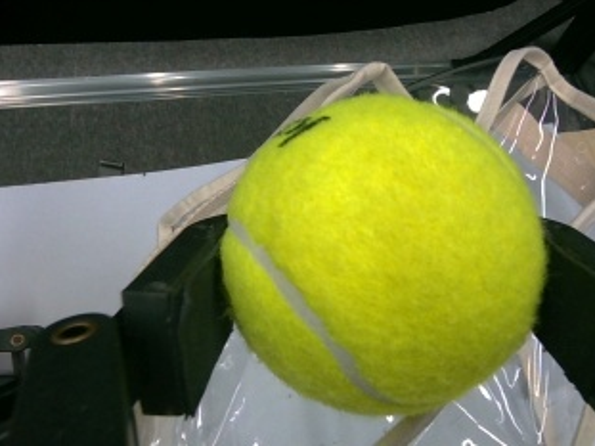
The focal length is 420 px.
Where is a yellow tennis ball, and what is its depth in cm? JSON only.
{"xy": [385, 251], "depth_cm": 6.6}
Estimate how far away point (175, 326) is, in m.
0.067
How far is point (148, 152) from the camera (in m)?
1.107
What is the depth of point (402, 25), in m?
1.319
